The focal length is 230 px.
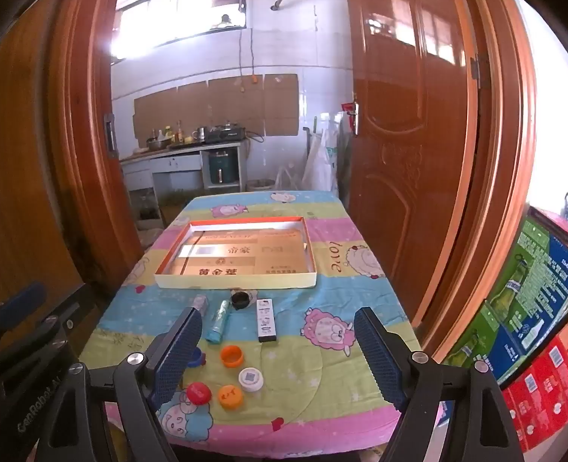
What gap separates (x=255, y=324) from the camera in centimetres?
32.4

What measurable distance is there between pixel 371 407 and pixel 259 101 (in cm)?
238.2

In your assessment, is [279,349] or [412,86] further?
[412,86]

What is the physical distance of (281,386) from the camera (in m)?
0.235

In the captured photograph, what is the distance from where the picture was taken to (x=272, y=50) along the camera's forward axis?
1790 millimetres

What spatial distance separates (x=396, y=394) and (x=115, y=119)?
3.091 metres

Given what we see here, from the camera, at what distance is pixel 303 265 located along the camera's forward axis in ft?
1.470

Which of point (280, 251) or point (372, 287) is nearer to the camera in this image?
point (372, 287)

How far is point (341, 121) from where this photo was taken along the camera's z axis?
210.8 centimetres

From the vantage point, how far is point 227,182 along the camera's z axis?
198.6 cm

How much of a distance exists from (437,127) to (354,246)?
1.402ft

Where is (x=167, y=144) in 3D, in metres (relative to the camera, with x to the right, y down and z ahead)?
(-1.035, -0.795, 1.799)

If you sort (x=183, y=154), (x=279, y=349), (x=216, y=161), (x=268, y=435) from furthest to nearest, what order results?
(x=216, y=161)
(x=183, y=154)
(x=279, y=349)
(x=268, y=435)

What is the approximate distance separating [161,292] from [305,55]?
2400 millimetres

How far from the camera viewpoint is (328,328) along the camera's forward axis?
31.6cm

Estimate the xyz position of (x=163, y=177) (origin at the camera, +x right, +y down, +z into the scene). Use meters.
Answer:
(-1.157, -0.536, 1.984)

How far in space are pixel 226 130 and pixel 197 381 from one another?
1.840m

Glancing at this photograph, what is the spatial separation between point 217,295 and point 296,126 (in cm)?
214.0

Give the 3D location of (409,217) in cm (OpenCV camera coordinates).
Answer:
(43.4, -5.5, 72.5)

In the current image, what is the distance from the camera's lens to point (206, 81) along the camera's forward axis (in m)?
1.898

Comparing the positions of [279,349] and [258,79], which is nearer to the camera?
[279,349]

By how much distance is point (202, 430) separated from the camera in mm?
175

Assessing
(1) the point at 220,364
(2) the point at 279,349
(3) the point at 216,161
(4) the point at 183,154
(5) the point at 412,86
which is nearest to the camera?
(1) the point at 220,364
